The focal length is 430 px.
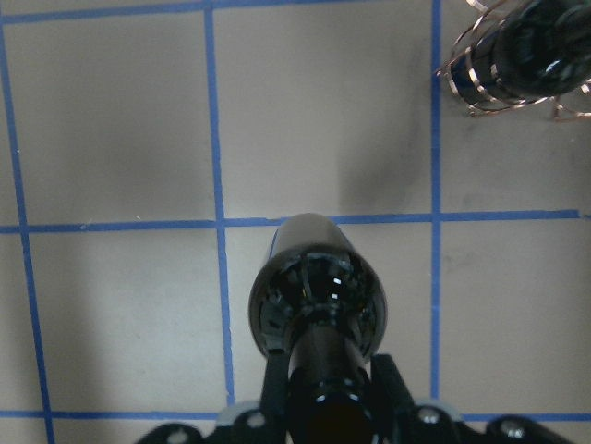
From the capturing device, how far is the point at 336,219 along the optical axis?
1.585ft

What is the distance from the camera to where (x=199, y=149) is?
48.3 cm

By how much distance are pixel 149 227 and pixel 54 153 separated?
0.14 meters

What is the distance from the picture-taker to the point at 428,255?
1.583 ft

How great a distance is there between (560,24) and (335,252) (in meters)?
0.21

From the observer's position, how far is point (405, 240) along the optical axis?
0.48 m

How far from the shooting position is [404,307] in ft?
1.61

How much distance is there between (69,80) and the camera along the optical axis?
1.583ft

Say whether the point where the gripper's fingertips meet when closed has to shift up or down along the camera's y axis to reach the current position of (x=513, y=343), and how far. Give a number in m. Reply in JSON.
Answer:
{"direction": "down", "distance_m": 0.083}

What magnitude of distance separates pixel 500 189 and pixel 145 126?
1.317 ft

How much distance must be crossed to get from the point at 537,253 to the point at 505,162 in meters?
0.11

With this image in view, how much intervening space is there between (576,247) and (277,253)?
0.40 meters

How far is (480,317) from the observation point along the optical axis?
48.8 cm

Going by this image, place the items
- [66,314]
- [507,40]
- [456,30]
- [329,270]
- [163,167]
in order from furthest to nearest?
[66,314] → [163,167] → [456,30] → [507,40] → [329,270]

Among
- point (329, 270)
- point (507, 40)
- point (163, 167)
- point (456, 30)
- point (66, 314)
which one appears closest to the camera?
point (329, 270)

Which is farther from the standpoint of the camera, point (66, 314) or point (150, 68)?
point (66, 314)

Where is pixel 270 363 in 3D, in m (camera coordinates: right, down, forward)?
(-0.011, 0.050, 0.150)

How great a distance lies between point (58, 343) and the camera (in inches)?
20.81

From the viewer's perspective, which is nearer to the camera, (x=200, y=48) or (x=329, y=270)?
(x=329, y=270)

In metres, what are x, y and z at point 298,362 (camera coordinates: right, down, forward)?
(-0.001, 0.053, 0.158)

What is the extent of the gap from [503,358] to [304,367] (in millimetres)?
430

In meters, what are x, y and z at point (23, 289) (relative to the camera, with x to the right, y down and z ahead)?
(-0.341, 0.086, 0.522)

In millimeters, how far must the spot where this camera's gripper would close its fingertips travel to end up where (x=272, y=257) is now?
90

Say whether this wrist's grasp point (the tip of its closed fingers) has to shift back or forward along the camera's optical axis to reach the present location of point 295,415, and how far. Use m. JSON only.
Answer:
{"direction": "back", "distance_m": 0.029}

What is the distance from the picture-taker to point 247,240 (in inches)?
19.45

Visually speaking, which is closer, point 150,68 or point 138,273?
point 150,68

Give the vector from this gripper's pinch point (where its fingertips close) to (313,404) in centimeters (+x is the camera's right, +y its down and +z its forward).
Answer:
(-0.7, -0.4, -3.1)
